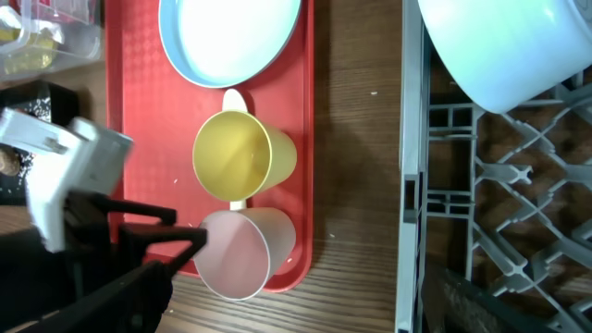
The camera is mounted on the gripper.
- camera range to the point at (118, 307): 70 mm
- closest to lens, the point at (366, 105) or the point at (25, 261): the point at (25, 261)
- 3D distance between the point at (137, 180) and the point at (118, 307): 379 mm
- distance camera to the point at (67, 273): 177 mm
